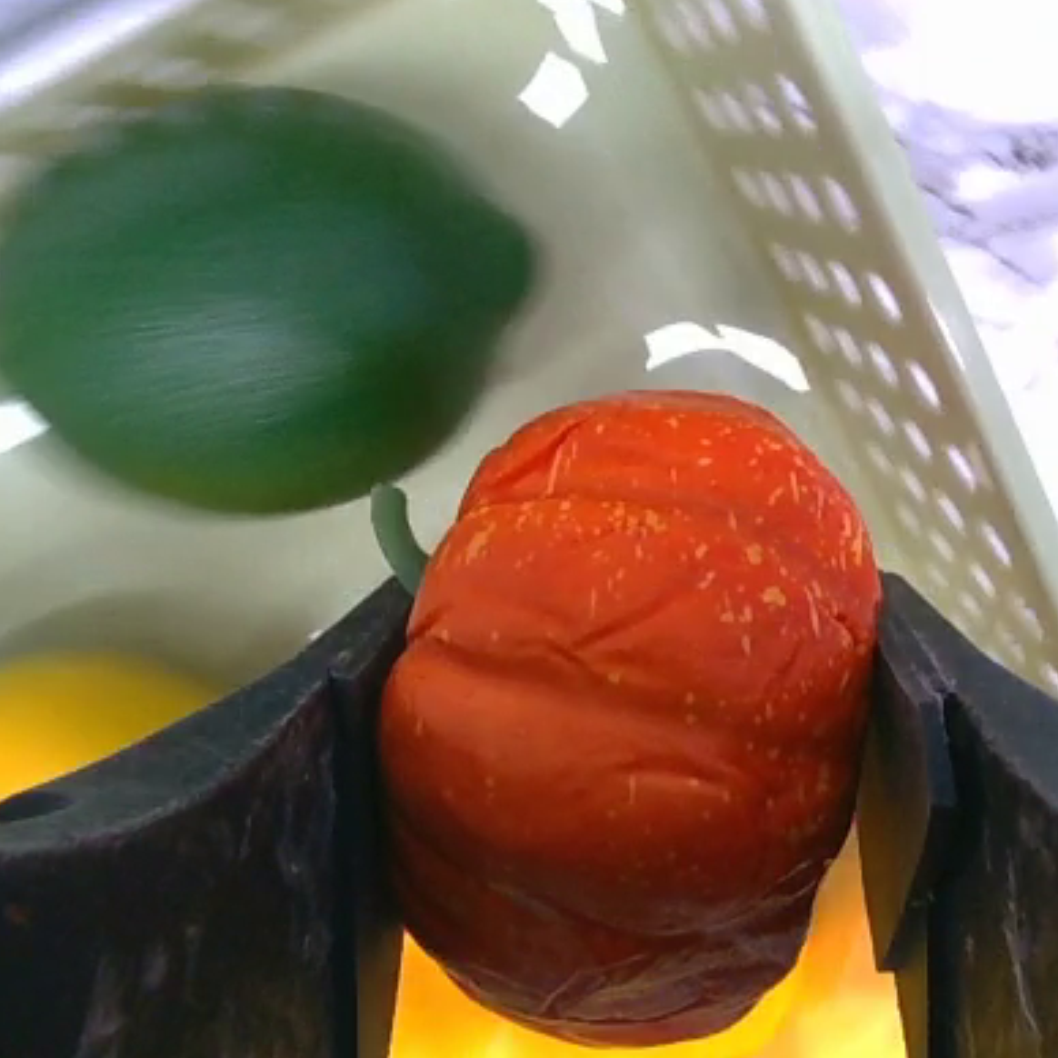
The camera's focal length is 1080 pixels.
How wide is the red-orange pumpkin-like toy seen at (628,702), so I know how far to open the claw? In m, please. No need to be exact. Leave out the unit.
0.05
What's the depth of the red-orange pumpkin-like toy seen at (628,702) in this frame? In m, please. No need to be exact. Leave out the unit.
0.10
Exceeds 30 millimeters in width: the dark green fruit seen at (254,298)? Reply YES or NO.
YES
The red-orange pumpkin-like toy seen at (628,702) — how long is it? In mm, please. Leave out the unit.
71
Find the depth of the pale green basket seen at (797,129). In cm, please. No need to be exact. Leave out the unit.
16
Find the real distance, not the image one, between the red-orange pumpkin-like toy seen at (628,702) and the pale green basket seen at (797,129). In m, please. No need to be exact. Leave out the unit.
0.10
